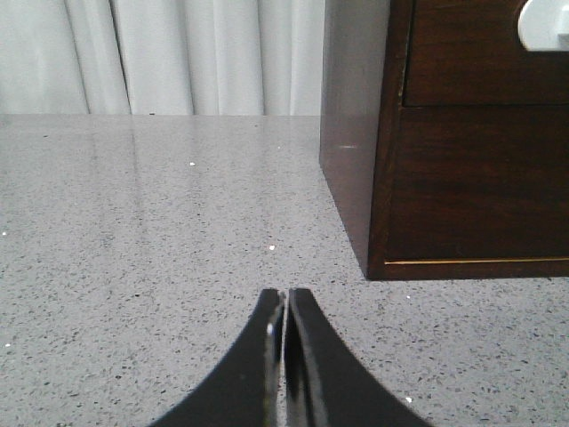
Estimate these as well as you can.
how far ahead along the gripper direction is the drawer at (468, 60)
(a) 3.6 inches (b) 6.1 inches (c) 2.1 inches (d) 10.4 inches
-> (b) 6.1 inches
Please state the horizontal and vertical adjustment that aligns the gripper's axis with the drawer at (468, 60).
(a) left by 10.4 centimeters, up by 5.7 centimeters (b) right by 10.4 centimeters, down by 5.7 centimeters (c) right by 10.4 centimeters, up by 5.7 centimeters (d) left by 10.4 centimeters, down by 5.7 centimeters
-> (c) right by 10.4 centimeters, up by 5.7 centimeters
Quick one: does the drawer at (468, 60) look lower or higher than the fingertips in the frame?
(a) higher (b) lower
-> (a) higher
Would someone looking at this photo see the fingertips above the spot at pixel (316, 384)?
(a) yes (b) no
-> (a) yes
